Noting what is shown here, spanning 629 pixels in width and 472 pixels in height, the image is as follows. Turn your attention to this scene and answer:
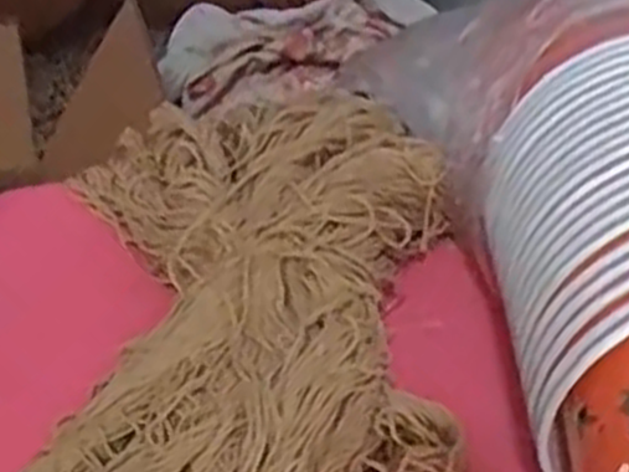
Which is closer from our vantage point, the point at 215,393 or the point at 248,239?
the point at 215,393

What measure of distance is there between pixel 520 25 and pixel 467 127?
6.0cm

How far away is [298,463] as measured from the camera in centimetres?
40.4

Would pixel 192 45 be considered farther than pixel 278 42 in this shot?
Yes

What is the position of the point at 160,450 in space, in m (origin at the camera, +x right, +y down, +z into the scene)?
(-0.065, 0.091, 0.411)

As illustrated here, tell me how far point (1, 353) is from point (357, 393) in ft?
0.65

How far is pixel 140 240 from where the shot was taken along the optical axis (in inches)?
22.25

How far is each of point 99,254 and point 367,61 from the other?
0.856ft

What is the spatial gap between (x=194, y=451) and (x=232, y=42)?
86.2cm

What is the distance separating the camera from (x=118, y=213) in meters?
0.60

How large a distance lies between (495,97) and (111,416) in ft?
0.87

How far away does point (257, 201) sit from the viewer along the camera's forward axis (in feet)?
1.72

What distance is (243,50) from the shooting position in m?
1.19

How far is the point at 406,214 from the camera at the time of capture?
0.57 meters

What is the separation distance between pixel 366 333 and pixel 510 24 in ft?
0.70

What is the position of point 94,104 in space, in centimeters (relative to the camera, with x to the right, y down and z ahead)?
(-24.8, -14.7, 112.1)

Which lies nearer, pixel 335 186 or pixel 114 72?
pixel 335 186

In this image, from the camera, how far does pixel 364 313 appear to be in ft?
1.54

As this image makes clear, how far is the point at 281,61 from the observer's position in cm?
118.0

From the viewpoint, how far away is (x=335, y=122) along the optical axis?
59.7cm

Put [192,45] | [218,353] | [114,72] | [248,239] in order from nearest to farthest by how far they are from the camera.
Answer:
1. [218,353]
2. [248,239]
3. [114,72]
4. [192,45]

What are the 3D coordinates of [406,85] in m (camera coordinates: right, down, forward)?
(0.061, -0.100, 0.693)

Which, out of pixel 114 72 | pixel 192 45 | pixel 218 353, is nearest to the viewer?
pixel 218 353
